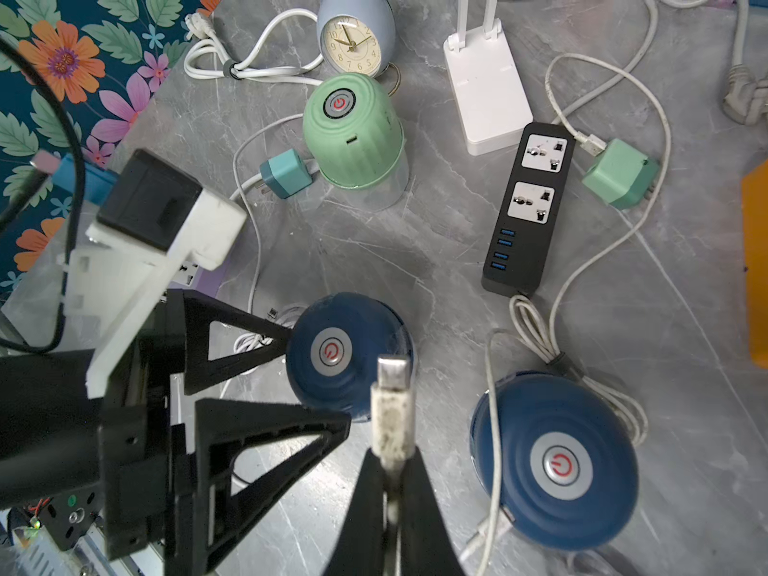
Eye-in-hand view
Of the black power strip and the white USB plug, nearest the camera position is the white USB plug.
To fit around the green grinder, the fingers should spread 79mm.
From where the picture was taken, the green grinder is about 262mm away.
